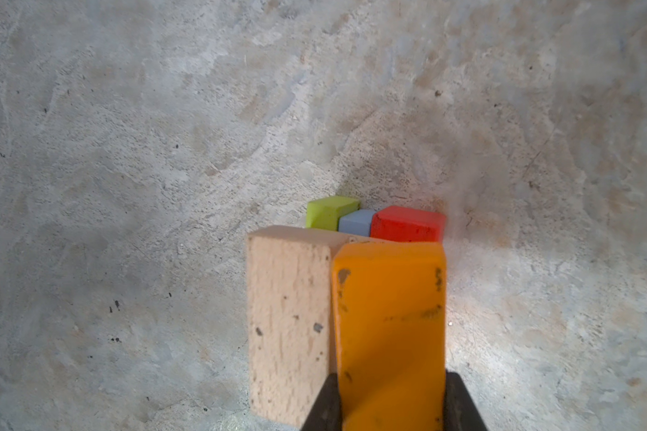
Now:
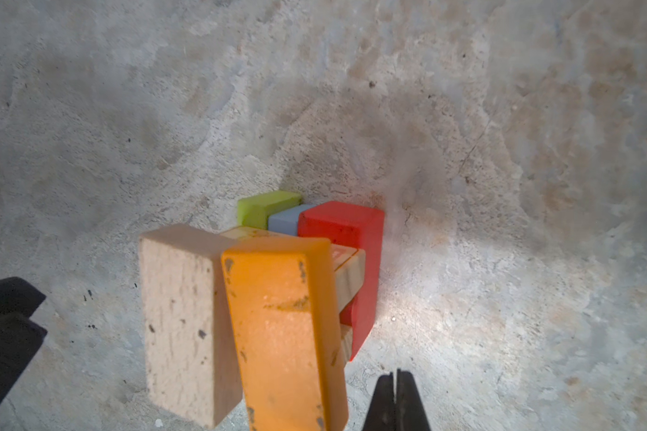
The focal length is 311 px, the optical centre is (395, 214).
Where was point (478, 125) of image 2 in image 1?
[543, 132]
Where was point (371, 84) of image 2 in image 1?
[437, 93]
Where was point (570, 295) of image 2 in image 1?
[633, 295]
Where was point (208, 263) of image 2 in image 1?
[326, 250]
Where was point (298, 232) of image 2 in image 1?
[370, 233]
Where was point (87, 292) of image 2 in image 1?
[114, 302]
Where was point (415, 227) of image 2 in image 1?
[476, 231]
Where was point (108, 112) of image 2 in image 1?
[156, 119]
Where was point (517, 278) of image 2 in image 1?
[579, 279]
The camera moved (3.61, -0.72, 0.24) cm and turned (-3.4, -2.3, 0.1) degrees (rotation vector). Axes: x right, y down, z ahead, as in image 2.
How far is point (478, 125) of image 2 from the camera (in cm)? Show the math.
In image 1: (543, 132)
Lens distortion: small
Without the rotation = (543, 132) rotated by (3.4, 2.3, -0.1) degrees = (561, 110)
Parallax in x = 561 − 478 = 83 px
Pixels from centre = 561 − 395 = 166 px
Depth = (focal length × move right − pixels from centre × move ahead) / parallax = (311 × 3.61 − 166 × 0.24) / 83 = (1122.71 − 39.84) / 83 = 1082.87 / 83 = 13.0 cm
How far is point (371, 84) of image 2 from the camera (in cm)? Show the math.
In image 1: (437, 93)
Lens distortion: small, but non-square pixels can throw off triangulation
Depth ≈ 14.0 cm
